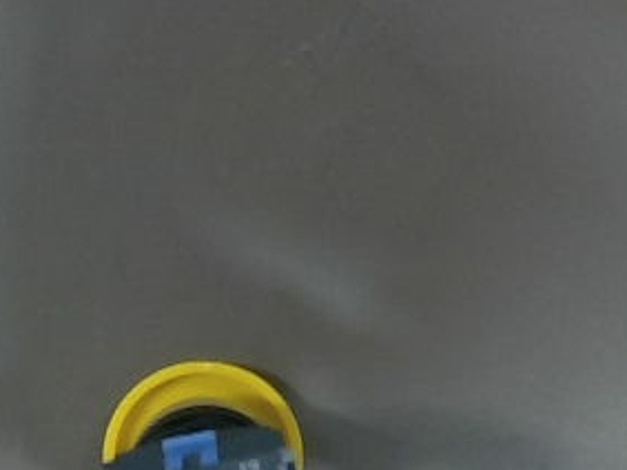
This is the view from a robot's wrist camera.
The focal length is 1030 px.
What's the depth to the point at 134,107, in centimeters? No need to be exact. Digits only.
19

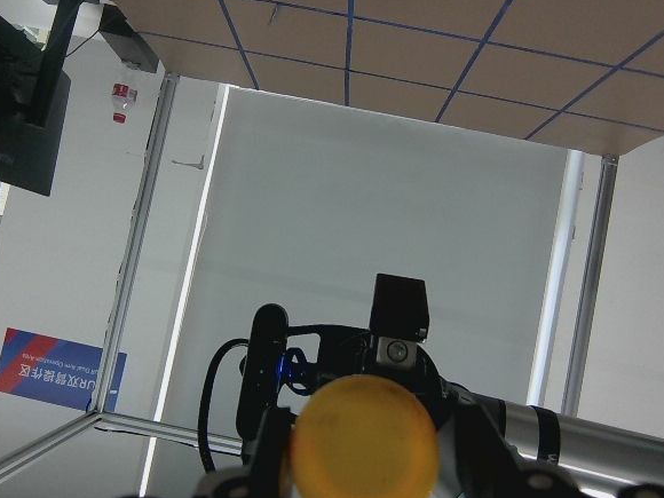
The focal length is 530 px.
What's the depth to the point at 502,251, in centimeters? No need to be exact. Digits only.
233

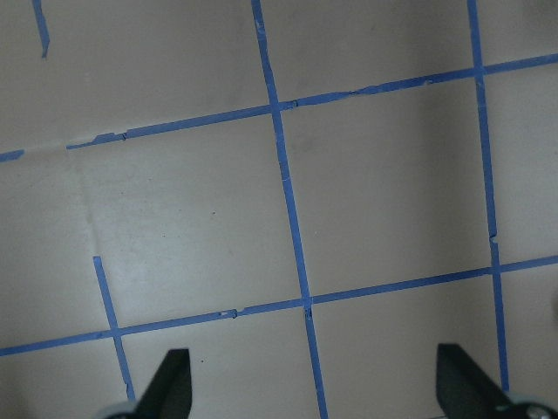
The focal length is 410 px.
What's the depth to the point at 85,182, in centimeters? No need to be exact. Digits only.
49

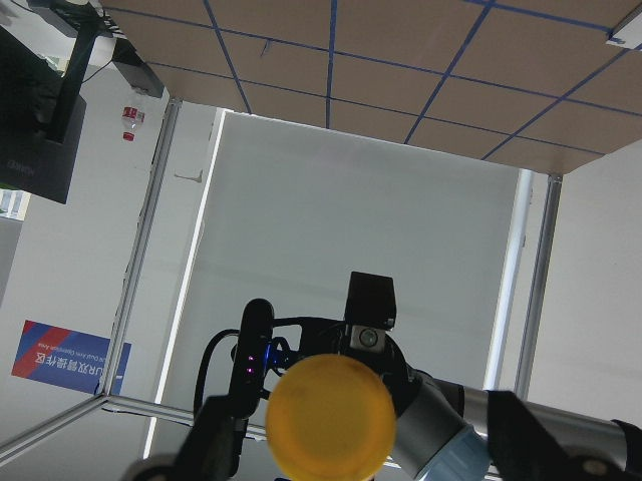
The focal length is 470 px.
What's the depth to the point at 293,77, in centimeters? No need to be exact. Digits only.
111

